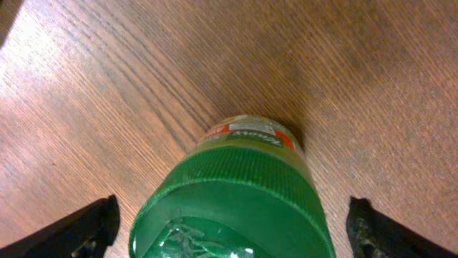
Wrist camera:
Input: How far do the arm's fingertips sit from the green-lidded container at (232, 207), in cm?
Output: Roughly 2.9 cm.
